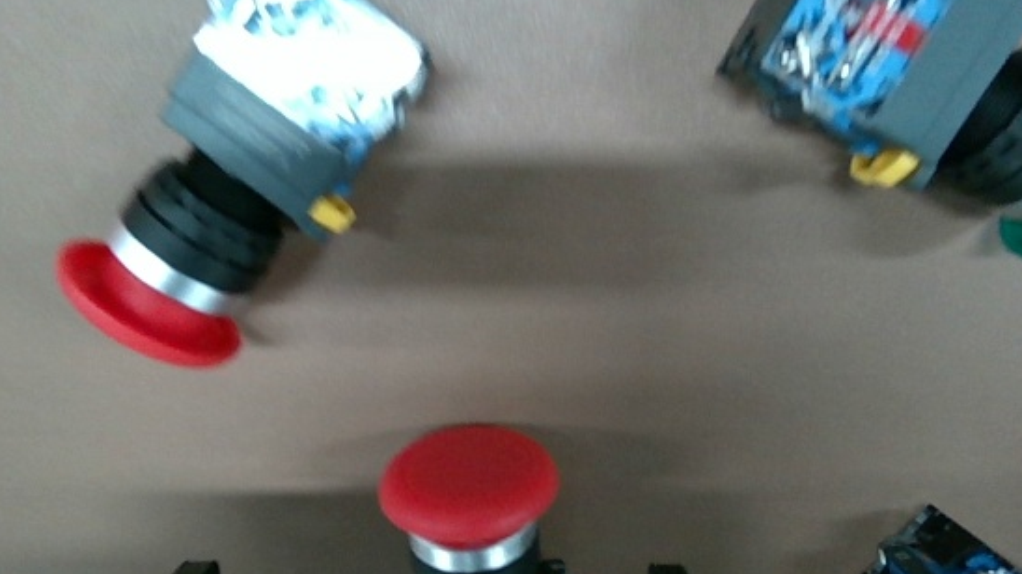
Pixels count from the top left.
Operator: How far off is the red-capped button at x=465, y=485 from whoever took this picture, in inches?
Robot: 6.2 inches
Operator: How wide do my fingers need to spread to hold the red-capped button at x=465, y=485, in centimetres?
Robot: 3.8 centimetres
